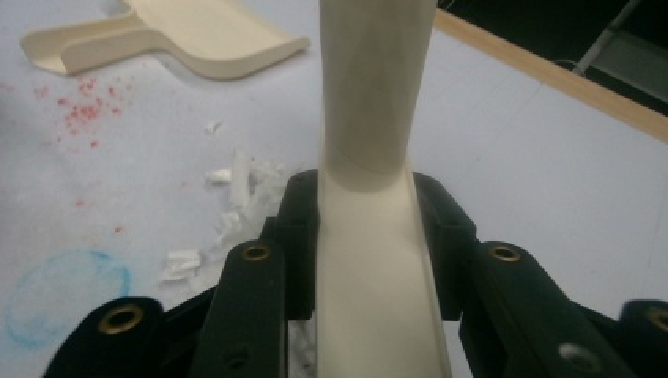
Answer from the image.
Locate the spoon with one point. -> I don't see the spoon anywhere in the frame.
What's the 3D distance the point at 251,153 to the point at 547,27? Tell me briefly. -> Best guess: 163.8 cm.
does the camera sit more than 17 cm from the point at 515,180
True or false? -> true
